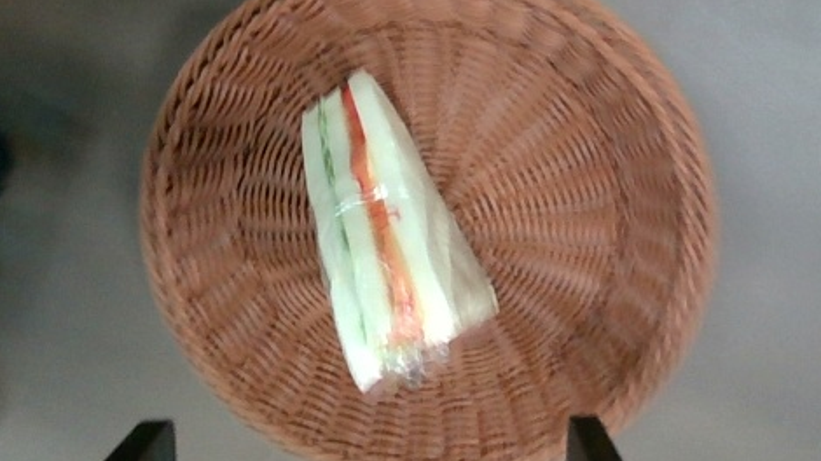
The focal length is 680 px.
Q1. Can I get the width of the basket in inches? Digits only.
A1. 11.3

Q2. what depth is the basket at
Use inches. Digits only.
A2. 14.5

